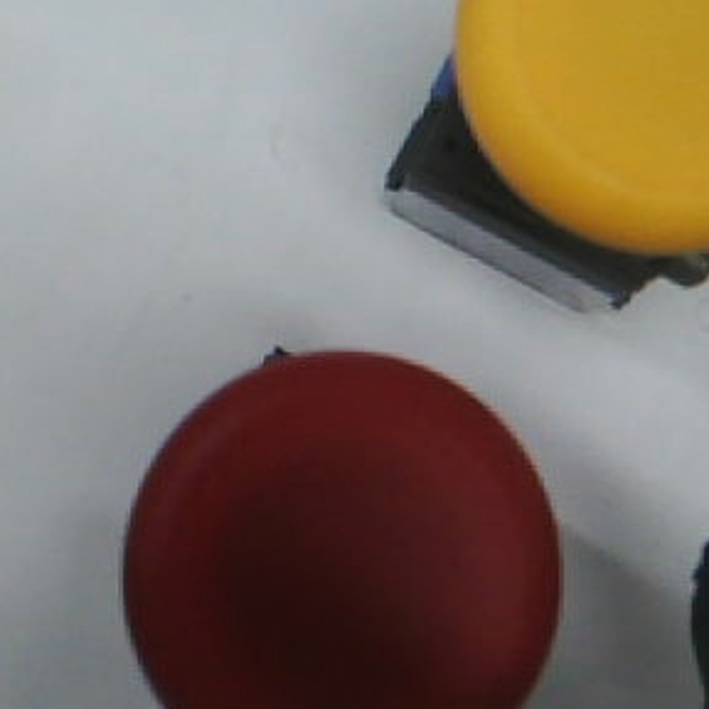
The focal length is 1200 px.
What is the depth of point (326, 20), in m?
0.185
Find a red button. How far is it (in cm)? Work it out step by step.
Position in the image: (343, 567)
Edges: (126, 574), (560, 574)
Apparent span = 560 - 126 = 434 px
True span ≈ 3.8 cm
Depth = focal length × true span / apparent span = 1200 × 3.8 / 434 = 10.5 cm
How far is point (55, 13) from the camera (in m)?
0.185
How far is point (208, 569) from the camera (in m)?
0.104
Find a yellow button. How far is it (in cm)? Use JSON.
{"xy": [673, 25], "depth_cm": 10.7}
